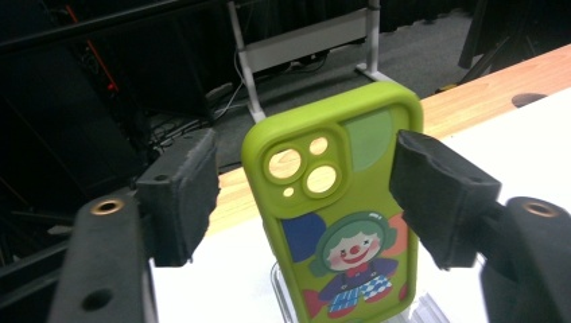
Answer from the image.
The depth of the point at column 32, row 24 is 0.99m.
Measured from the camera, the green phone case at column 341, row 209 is 0.13m away.
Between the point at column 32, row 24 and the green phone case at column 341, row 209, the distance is 1.32m.
